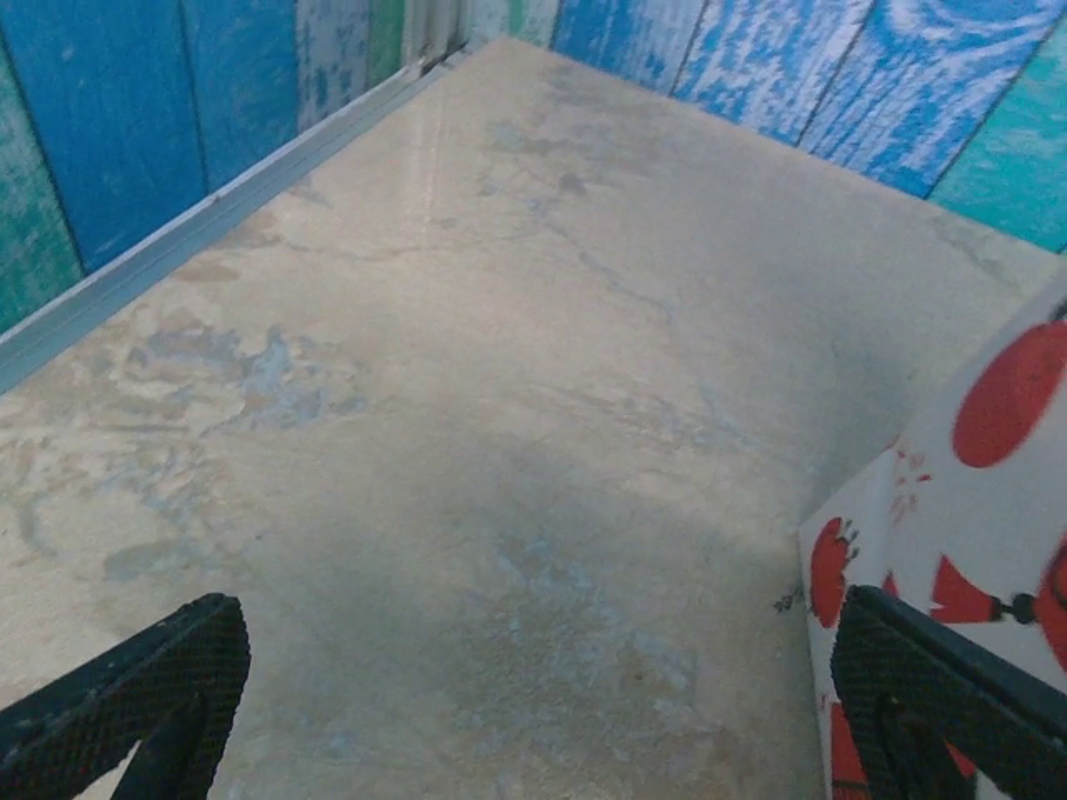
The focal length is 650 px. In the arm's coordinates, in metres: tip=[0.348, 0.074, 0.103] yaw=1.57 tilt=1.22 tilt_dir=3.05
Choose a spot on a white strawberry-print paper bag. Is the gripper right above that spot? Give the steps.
White strawberry-print paper bag: at (951, 520)
Spot straight below the gripper: (457, 775)
Error right in the picture: about 0.094 m
Error up in the picture: about 0.035 m
Picture right, in the arm's axes = (cos(yaw), sin(yaw)) = (cos(1.57), sin(1.57)) = (0.001, 1.000)
Picture up, in the arm's axes = (-sin(yaw), cos(yaw)) = (-1.000, 0.001)
Move = error right * picture right + error up * picture up = 0.094 * (0.001, 1.000) + 0.035 * (-1.000, 0.001) = (-0.035, 0.094) m
Target = tip + move = (0.348, 0.074) + (-0.035, 0.094) = (0.313, 0.168) m
Distance to move = sqrt((-0.035)^2 + 0.094^2) = 0.100 m
Lined up (within 0.02 m)? 0.100 >= 0.02, so no
